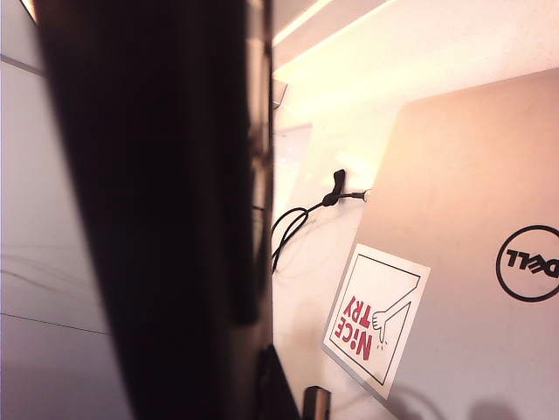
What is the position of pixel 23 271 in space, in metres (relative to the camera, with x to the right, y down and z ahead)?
(-0.679, 0.164, 1.036)

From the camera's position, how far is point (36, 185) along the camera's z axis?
101.8cm

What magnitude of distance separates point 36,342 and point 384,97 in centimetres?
109.4

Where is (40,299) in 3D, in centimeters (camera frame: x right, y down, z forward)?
(-64.3, 24.0, 105.1)

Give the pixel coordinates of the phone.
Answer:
[158,211]

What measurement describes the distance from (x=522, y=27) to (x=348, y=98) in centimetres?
23.7

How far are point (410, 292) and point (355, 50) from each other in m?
0.376

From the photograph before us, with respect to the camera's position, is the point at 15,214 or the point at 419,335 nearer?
the point at 419,335

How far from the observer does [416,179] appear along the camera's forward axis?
0.306 meters

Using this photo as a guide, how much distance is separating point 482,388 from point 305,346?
0.220 metres

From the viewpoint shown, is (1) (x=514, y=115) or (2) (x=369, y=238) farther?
(2) (x=369, y=238)

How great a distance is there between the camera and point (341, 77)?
0.548m

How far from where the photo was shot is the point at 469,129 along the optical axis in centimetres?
27.4

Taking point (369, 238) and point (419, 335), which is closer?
point (419, 335)

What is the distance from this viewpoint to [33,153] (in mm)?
1003

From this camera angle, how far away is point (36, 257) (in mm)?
1042

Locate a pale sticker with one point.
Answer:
(376,316)

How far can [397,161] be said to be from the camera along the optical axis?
13.20 inches

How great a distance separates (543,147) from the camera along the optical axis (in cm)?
21.9
